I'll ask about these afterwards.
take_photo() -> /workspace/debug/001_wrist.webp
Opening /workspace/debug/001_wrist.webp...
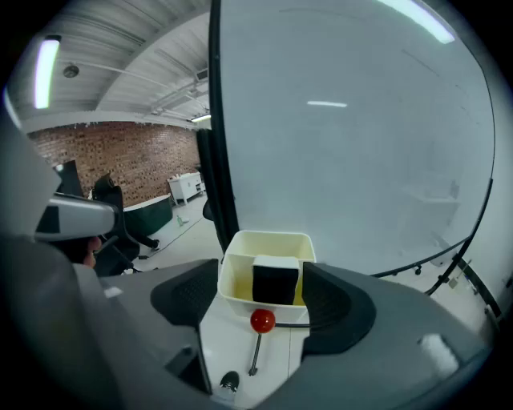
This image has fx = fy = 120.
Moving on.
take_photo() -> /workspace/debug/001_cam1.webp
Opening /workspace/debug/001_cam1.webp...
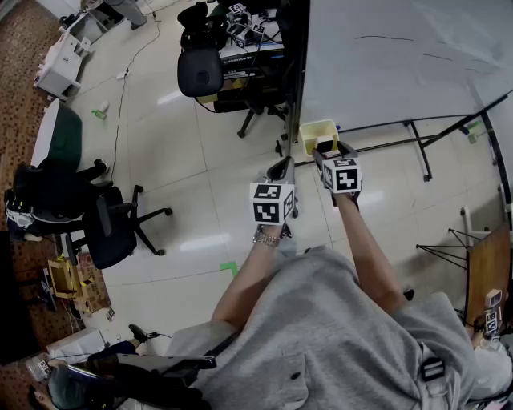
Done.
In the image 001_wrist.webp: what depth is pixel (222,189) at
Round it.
The distance from the camera to pixel (222,189) is 18 centimeters.

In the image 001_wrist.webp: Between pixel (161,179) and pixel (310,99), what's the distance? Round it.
A straight line from pixel (161,179) to pixel (310,99) would be 384 centimeters long.

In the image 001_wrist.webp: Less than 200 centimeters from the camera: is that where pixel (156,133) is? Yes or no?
No.

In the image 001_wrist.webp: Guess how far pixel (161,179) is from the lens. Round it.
The depth of pixel (161,179) is 278 centimeters.

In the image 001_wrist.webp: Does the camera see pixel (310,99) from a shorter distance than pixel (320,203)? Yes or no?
Yes.

